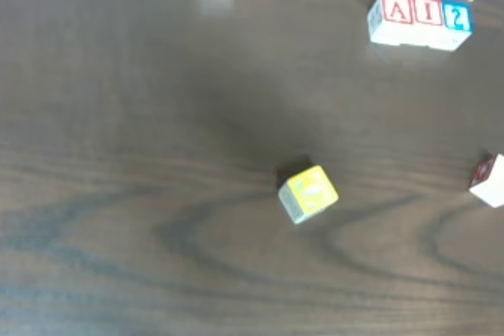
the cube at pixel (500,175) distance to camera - 41.3 cm
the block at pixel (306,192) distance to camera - 35.9 cm
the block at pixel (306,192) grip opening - 3.9 cm
